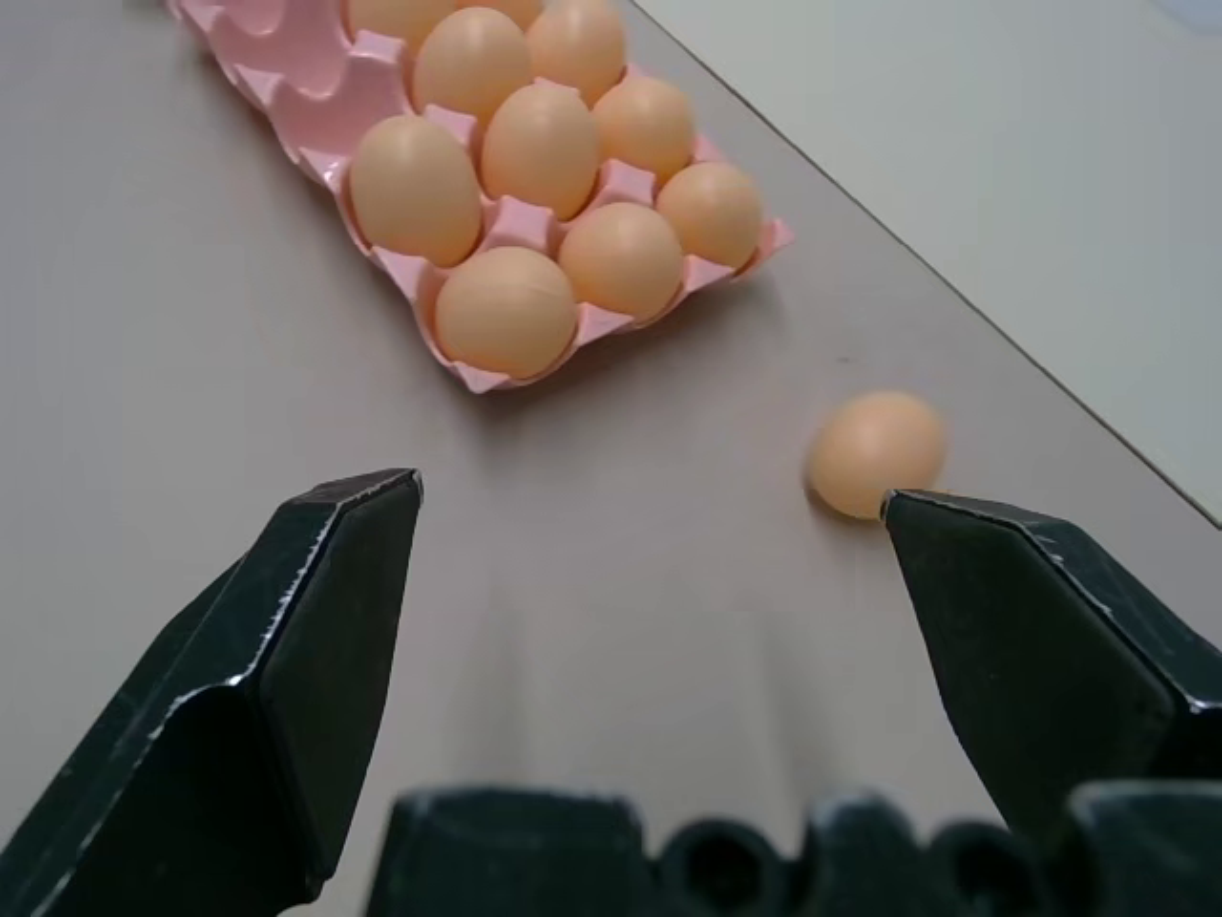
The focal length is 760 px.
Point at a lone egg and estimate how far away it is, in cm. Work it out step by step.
Position in the image: (877, 453)
Endpoints: (810, 491), (939, 416)
Span in the image = √((939 − 810)² + (491 − 416)²) = 149 px
Actual span ≈ 4.5 cm
Depth = focal length × actual span ÷ span in the image = 760 × 4.5 ÷ 149 = 23.0 cm
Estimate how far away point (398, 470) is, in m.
0.098
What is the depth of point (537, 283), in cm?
21.8
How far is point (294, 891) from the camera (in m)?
0.067
